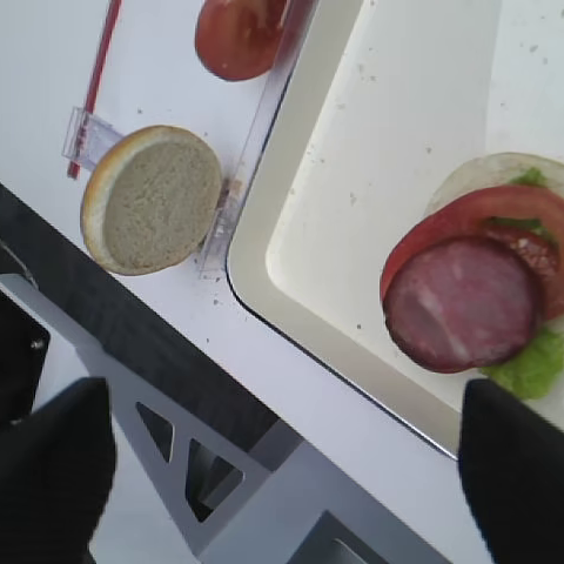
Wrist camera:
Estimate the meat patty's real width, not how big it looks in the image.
0.061 m.
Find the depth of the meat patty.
0.226 m.
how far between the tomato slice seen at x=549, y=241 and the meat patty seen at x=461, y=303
0.041 m.
